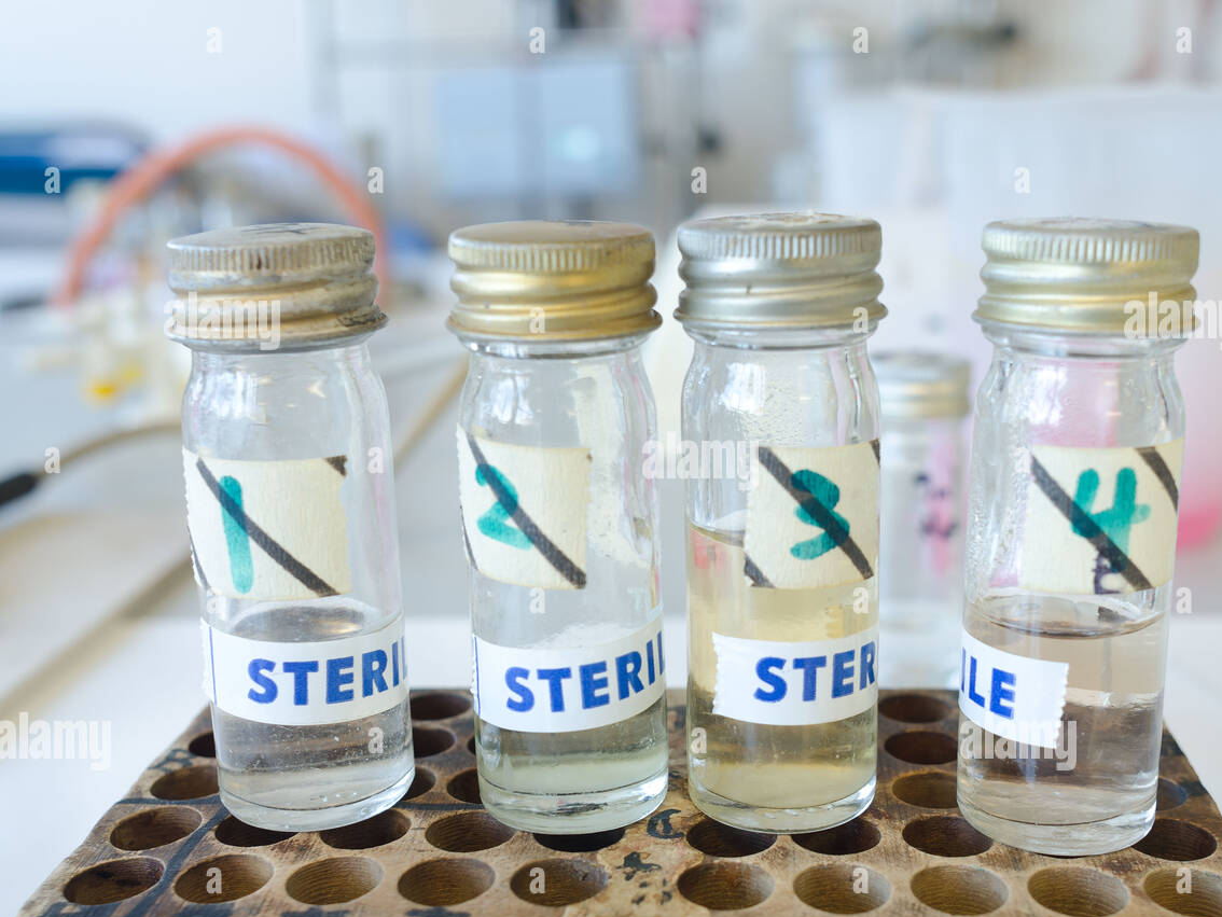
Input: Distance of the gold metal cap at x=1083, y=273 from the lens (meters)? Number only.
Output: 0.236
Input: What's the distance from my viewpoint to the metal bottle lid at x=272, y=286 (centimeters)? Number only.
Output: 24.5
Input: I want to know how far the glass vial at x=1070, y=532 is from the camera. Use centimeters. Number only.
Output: 25.1
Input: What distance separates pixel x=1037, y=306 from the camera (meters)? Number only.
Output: 0.241
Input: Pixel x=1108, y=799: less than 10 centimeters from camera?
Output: Nope
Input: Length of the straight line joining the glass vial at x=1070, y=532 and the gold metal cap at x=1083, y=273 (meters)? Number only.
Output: 0.036
